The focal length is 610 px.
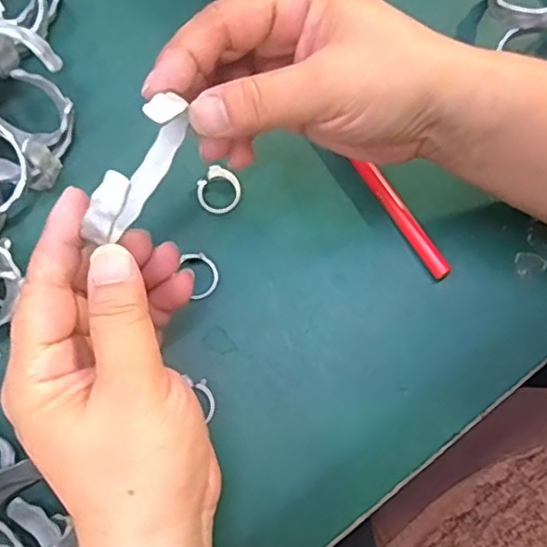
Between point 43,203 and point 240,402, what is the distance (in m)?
0.146

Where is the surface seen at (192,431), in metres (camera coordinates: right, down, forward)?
(-0.028, 0.054, 0.211)

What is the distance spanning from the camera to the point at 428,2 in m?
0.352

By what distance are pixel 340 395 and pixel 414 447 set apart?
0.136 ft

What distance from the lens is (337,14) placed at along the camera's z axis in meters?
0.222

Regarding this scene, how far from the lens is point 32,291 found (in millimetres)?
213

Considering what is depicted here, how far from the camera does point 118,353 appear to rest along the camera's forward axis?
0.207m

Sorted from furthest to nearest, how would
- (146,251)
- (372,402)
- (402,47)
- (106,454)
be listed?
(372,402) → (146,251) → (402,47) → (106,454)

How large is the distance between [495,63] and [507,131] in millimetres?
27

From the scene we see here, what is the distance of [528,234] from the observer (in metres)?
0.313

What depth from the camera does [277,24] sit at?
230 mm

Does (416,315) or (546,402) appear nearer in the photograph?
(416,315)

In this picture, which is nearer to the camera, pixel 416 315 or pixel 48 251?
pixel 48 251

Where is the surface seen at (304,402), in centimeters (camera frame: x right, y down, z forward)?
(1.5, 6.1, 28.9)

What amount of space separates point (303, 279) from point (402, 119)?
0.346ft

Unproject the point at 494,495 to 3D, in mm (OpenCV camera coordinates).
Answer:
(88, 88, 241)

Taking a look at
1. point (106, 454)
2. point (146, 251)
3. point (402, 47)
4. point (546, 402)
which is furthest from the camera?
point (546, 402)

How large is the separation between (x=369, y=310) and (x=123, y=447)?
0.147 meters

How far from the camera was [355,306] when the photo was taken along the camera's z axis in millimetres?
303

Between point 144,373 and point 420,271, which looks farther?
point 420,271

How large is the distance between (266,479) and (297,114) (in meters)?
0.164

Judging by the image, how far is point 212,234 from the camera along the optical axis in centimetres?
31.0

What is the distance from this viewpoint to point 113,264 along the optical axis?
0.222 meters
